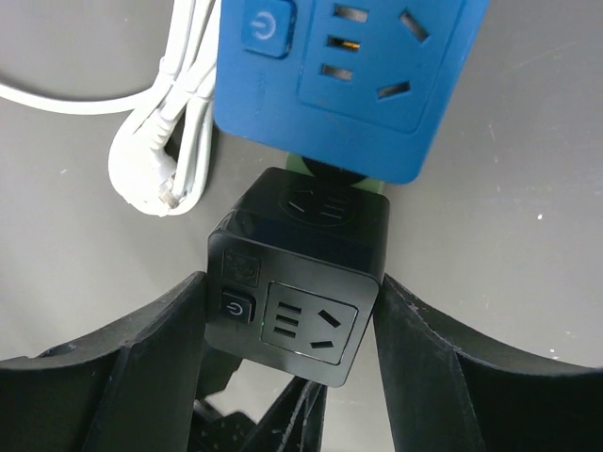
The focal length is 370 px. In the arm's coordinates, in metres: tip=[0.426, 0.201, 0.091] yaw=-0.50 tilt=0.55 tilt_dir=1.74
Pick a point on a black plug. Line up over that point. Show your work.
Black plug: at (296, 266)
Where the gripper would land: (292, 279)
Offset right in the image ≈ 0.011 m
Offset up in the image ≈ 0.022 m
Image right, in the arm's axes = (cos(yaw), sin(yaw)) = (cos(-0.50), sin(-0.50)) = (0.878, -0.479)
Image up, in the arm's axes = (-sin(yaw), cos(yaw)) = (0.479, 0.878)
Move = offset right × image right + offset up × image up = 0.011 × (0.878, -0.479) + 0.022 × (0.479, 0.878) = (0.020, 0.014) m
Goal = tip + move = (0.426, 0.201) + (0.020, 0.014) = (0.446, 0.215) m
Distance to move = √(0.020² + 0.014²) = 0.024 m
Lined up before moving (within 0.02 m)? 0.024 ≥ 0.02, so no
